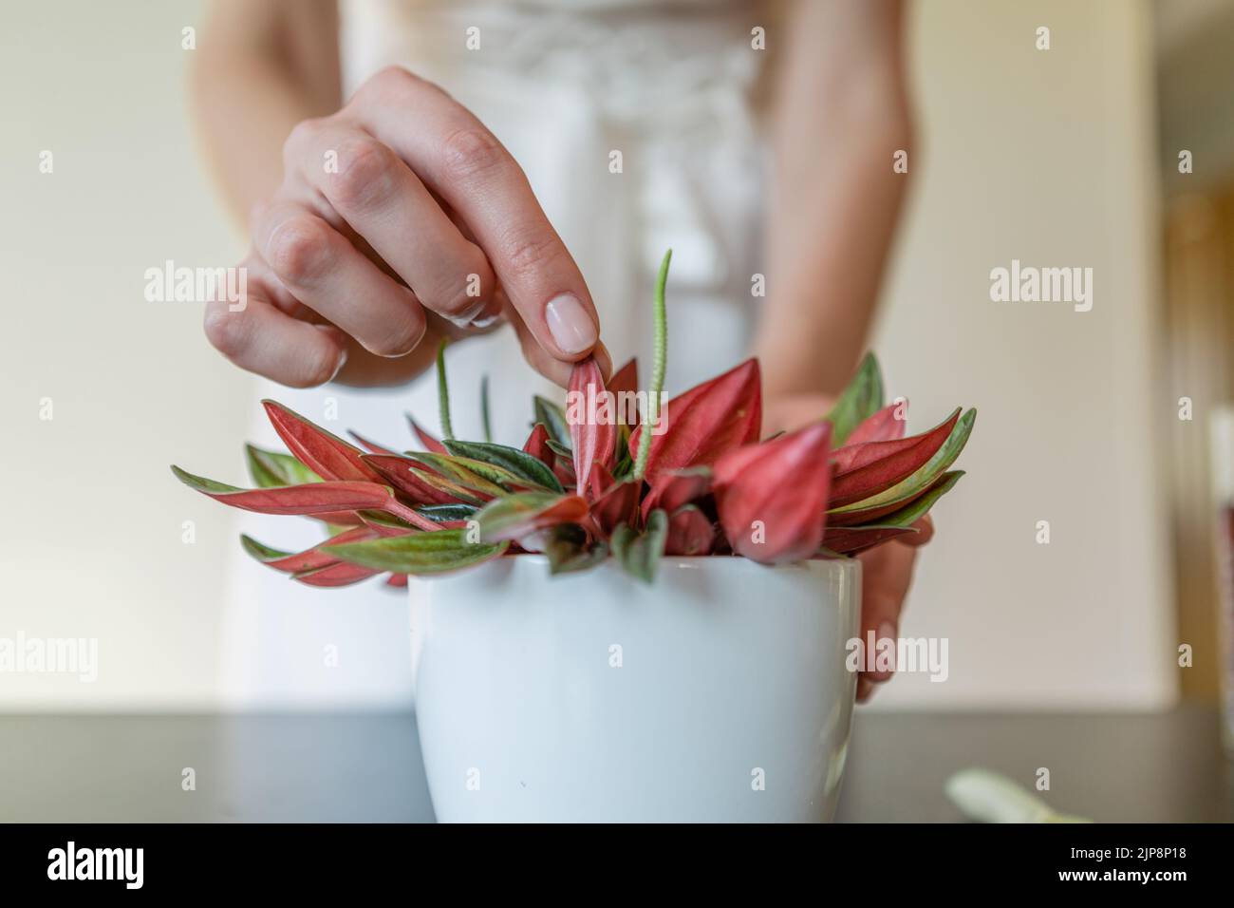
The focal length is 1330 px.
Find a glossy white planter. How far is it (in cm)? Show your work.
Location: (636, 692)
Opposite edges: (418, 695), (854, 685)
Size in pixels = sqrt((854 - 418)^2 + (695 - 685)^2) = 436 px
True size: about 12.2 cm
Distance = focal length * true size / size in pixels = 1330 * 12.2 / 436 = 37.2 cm
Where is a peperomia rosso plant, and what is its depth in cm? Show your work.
Location: (604, 482)
Opposite edges: (184, 482), (955, 457)
Size in pixels = sqrt((955 - 184)^2 + (482 - 457)^2) = 771 px
True size: about 22.6 cm
Distance = focal length * true size / size in pixels = 1330 * 22.6 / 771 = 39.0 cm
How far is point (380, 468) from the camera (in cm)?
39.8
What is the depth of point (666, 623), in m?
0.364
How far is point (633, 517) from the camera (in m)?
0.377
